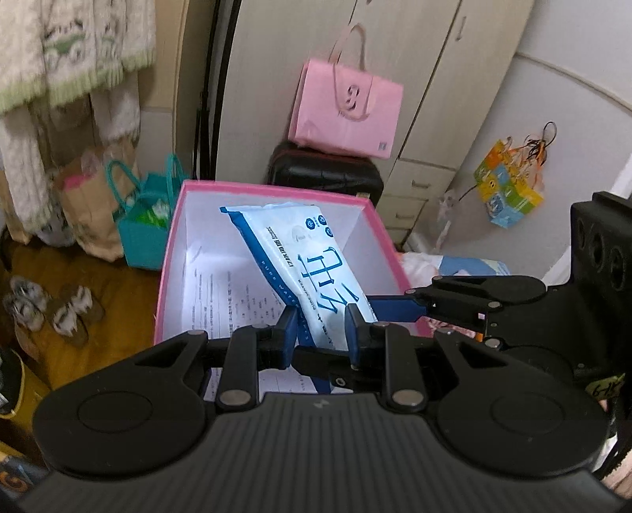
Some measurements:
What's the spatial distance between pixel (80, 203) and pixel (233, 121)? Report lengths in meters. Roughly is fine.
0.56
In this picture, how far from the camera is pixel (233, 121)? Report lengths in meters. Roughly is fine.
0.88
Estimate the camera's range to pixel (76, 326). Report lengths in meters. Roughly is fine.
0.74
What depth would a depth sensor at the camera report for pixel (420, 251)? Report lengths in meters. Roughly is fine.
1.40
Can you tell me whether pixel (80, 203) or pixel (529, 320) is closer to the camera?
pixel (529, 320)
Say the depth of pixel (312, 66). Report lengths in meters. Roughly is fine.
0.76
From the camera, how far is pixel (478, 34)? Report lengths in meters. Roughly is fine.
0.76
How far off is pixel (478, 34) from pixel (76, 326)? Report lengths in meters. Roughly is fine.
1.78
